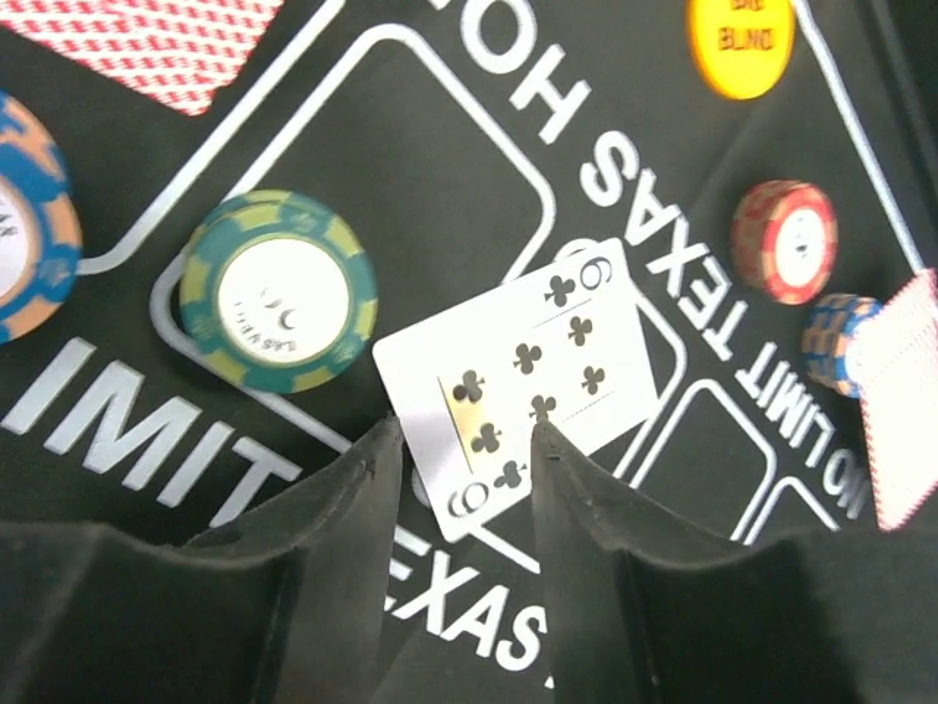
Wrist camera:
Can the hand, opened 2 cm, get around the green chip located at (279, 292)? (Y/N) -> N
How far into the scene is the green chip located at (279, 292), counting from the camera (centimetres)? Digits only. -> 12.0
